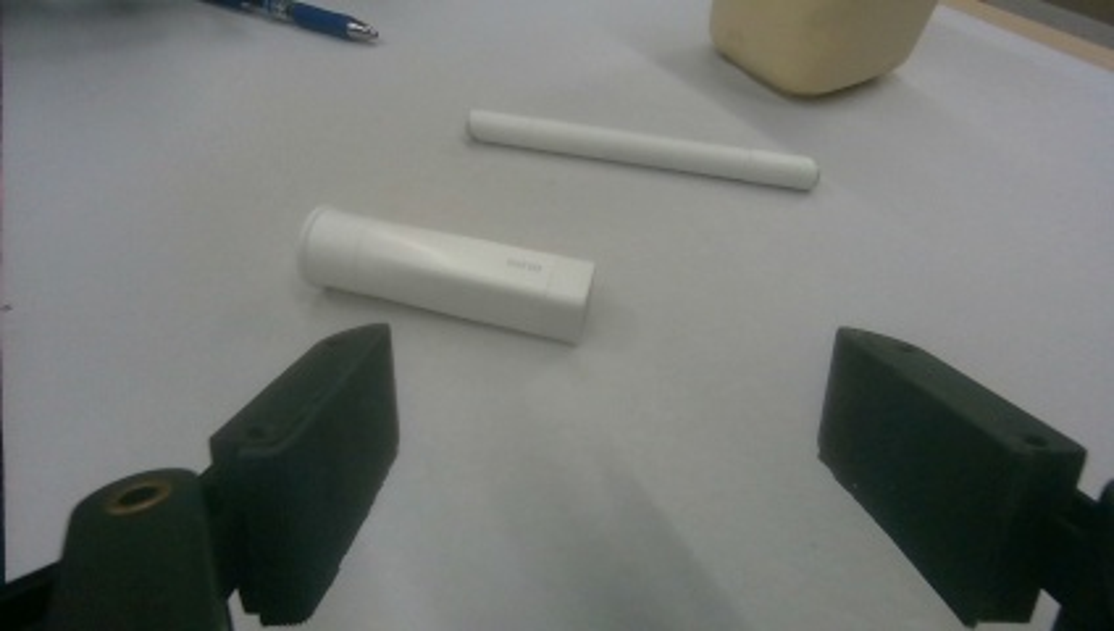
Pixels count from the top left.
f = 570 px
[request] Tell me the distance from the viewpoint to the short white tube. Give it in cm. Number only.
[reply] 17.0
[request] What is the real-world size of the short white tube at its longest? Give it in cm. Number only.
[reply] 8.9
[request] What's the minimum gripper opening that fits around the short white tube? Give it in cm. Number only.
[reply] 2.4
